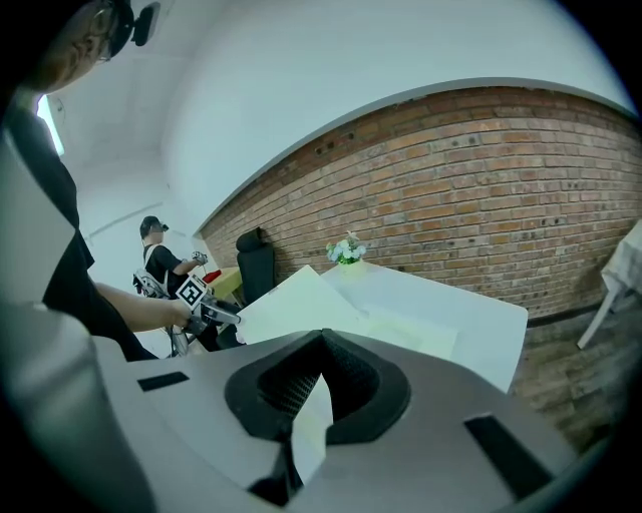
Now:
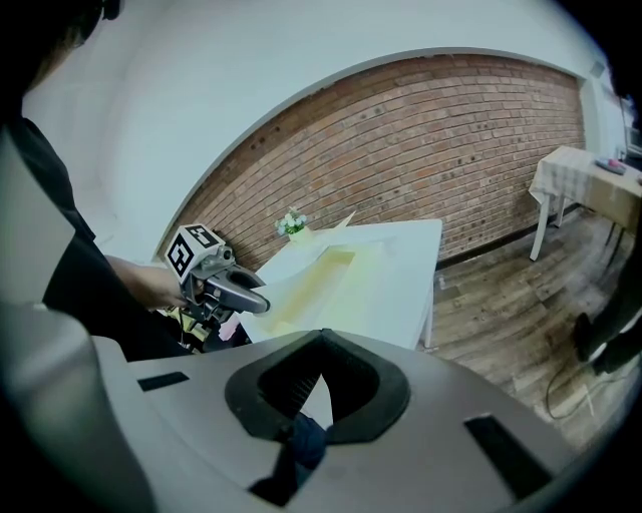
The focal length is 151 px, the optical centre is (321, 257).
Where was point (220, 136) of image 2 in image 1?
[284, 132]
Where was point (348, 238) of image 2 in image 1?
[413, 296]
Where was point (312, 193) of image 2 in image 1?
[375, 218]
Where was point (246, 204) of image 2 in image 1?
[298, 211]
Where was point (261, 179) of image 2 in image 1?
[321, 189]
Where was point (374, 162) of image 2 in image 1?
[457, 201]
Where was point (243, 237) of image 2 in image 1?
[286, 244]
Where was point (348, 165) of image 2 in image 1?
[426, 197]
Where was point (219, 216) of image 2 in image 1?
[267, 216]
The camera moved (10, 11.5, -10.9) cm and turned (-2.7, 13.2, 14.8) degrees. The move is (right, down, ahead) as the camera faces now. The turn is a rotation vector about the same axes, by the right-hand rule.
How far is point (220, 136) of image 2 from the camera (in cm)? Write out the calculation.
In image 1: (284, 132)
Lens distortion: too large to triangulate
Depth ≈ 63.4 cm
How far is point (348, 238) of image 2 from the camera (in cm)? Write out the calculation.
In image 1: (413, 296)
Lens distortion: too large to triangulate
Depth ≈ 62.3 cm
